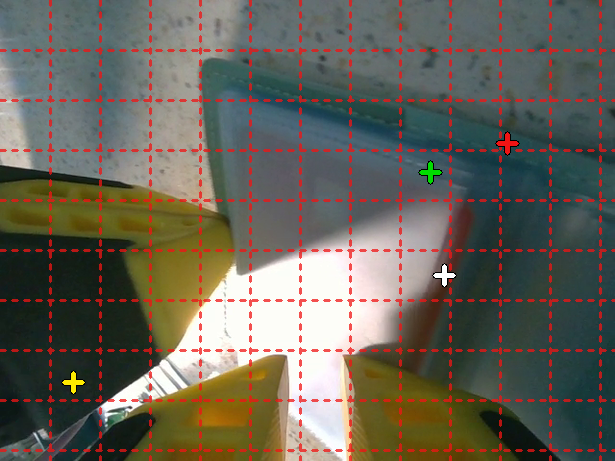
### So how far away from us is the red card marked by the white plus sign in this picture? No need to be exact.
approximately 7 cm

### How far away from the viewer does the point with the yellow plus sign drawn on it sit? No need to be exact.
approximately 9 cm

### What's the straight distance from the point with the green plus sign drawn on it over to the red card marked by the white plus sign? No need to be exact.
approximately 2 cm

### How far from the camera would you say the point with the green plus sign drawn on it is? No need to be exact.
approximately 6 cm

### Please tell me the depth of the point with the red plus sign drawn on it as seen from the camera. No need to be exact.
approximately 6 cm

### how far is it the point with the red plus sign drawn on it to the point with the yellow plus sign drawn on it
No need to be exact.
approximately 11 cm

